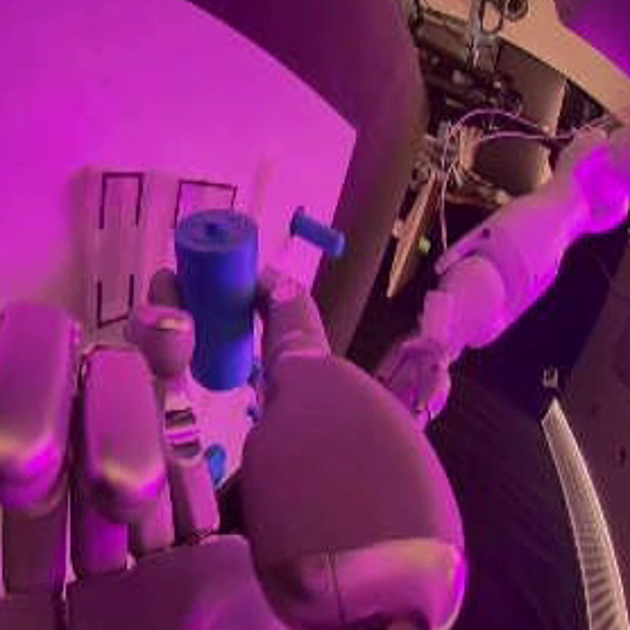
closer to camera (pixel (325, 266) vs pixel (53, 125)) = Pixel (53, 125)
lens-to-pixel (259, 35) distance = 154 millimeters
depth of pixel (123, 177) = 100 millimeters
